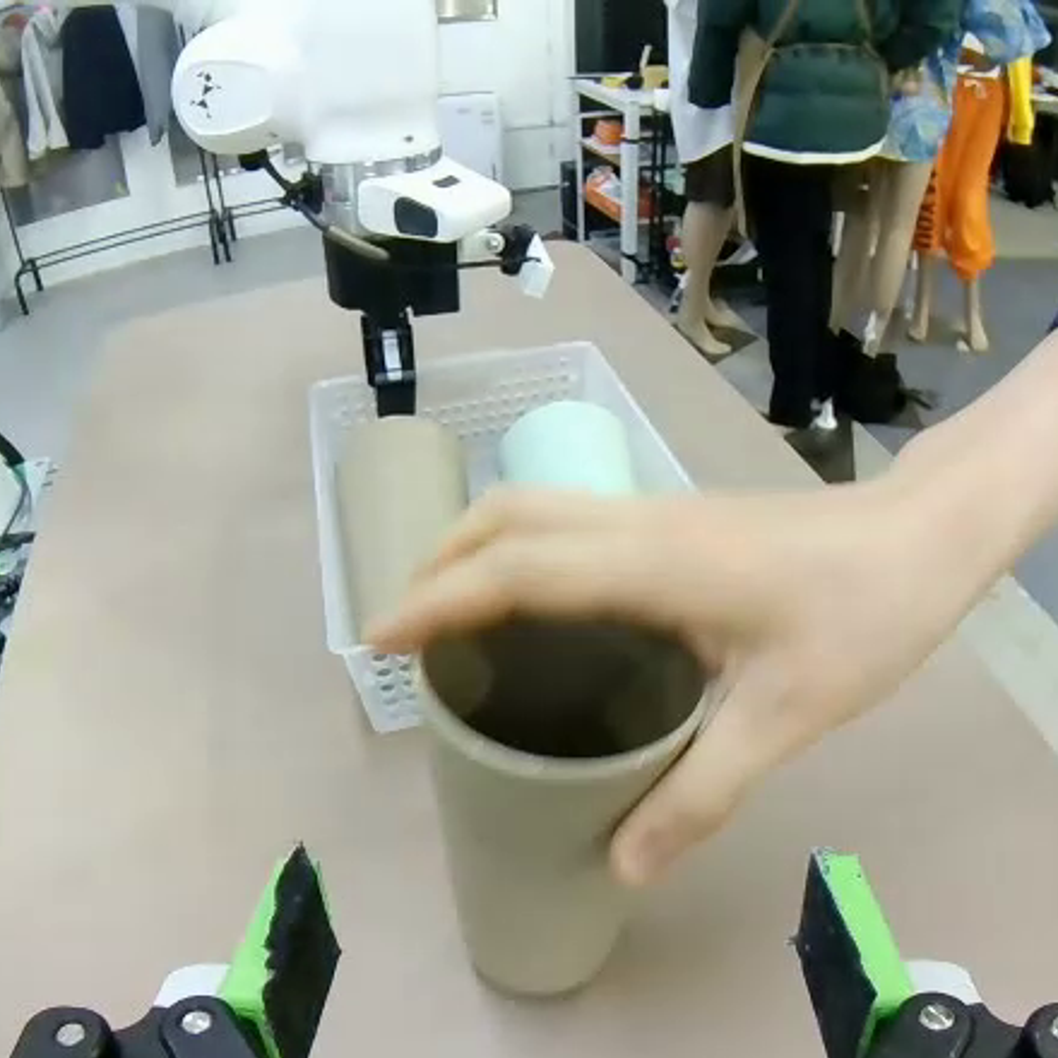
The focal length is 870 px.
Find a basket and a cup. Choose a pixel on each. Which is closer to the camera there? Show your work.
Basket: pixel (474, 395), depth ≈ 63.2 cm
Cup: pixel (566, 443), depth ≈ 49.0 cm
Depths: 49.0 < 63.2
Answer: cup
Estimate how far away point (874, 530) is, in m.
0.207
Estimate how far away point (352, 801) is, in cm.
41.9
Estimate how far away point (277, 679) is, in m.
0.480
